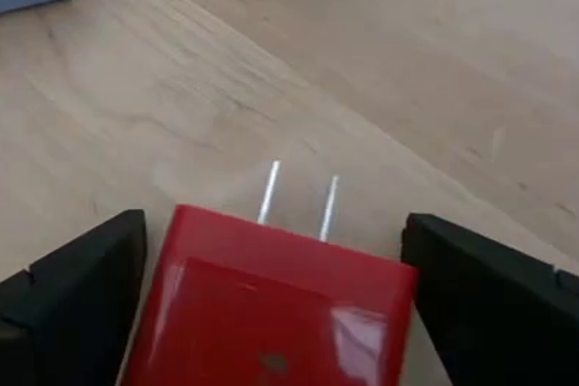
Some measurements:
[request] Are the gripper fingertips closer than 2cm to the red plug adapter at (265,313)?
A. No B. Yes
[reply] A. No
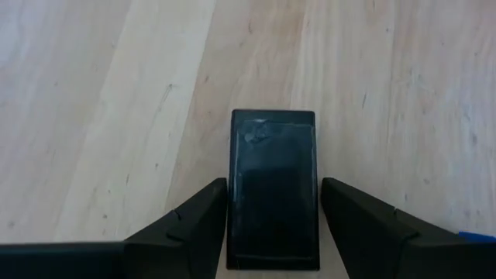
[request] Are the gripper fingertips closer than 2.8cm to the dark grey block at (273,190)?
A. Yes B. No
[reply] A. Yes
